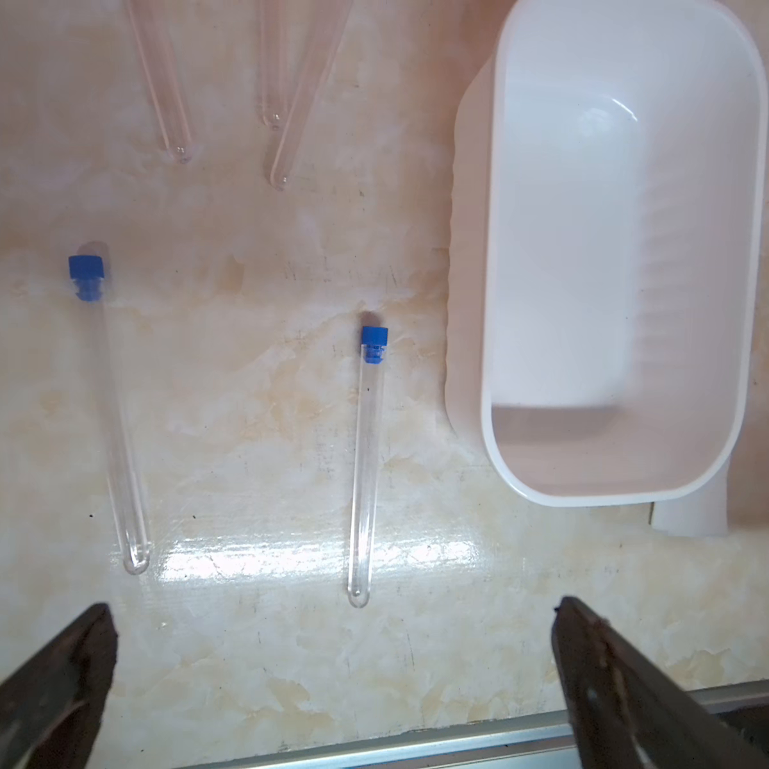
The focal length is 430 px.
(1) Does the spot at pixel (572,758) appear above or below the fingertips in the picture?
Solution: In the picture, the spot at pixel (572,758) is below the fingertips.
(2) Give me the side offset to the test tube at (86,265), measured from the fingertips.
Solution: Close to 12.2 cm left.
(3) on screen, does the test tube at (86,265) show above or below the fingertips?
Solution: In the shot, the test tube at (86,265) is above the fingertips.
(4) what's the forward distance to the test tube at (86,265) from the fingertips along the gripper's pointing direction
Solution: Approx. 15.6 cm.
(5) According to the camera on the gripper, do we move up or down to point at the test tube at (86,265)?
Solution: Up from the camera's view.
